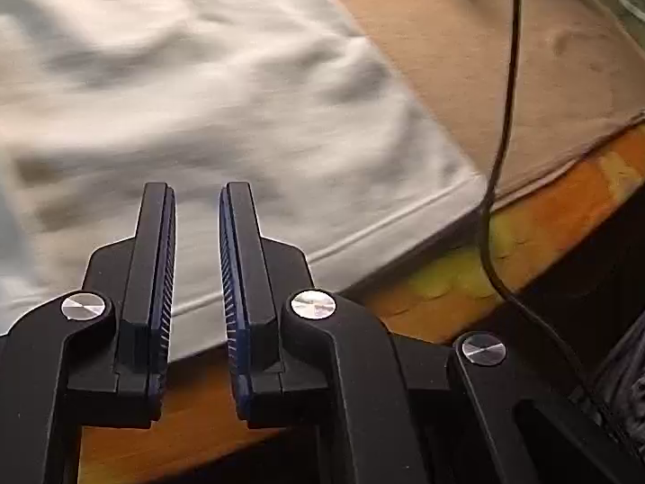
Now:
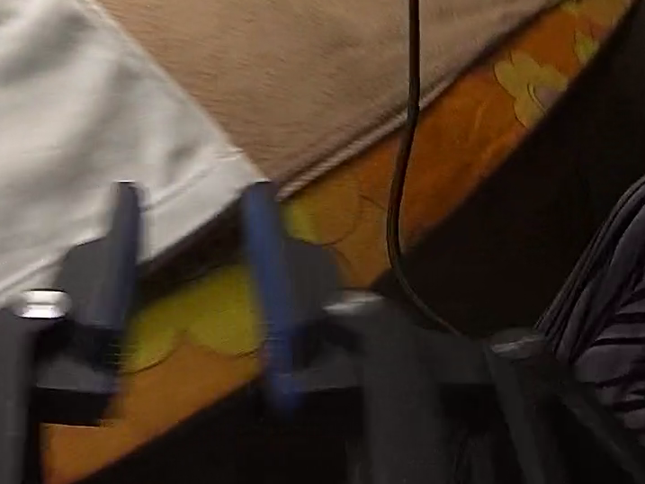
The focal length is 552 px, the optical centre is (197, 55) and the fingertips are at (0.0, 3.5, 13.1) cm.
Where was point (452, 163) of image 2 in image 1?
[575, 214]
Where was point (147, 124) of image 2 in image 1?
[429, 147]
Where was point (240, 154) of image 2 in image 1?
[481, 176]
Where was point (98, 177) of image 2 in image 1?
[406, 175]
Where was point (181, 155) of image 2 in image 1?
[450, 170]
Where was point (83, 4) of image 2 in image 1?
[381, 58]
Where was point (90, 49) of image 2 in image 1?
[390, 91]
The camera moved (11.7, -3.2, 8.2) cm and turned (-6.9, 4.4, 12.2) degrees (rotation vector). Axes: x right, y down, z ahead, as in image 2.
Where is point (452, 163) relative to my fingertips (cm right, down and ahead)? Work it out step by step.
In image 1: (575, 214)
Lens distortion: too large to triangulate
Depth ≈ 21.3 cm
Right of the camera ≈ 10.8 cm
Down from the camera ≈ 4.6 cm
From the fingertips = (right, down, depth) - fingertips = (10.8, 4.6, 21.3) - (0.0, 3.5, 13.1) = (10.8, 1.1, 8.2) cm
Would closing now pinch that exact spot? no
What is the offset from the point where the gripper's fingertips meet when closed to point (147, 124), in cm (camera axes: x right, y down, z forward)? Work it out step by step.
In image 1: (429, 147)
Lens distortion: too large to triangulate
Depth ≈ 18.5 cm
Right of the camera = (x - centre x) × depth / focal length = (147 - 197) × 18.5 / 552 = -1.7 cm
Down from the camera = (y - centre y) × depth / focal length = (124 - 55) × 18.5 / 552 = 2.3 cm
From the fingertips = (right, down, depth) - fingertips = (-1.7, 2.3, 18.5) - (0.0, 3.5, 13.1) = (-1.7, -1.2, 5.4) cm
Would closing now pinch that exact spot? no
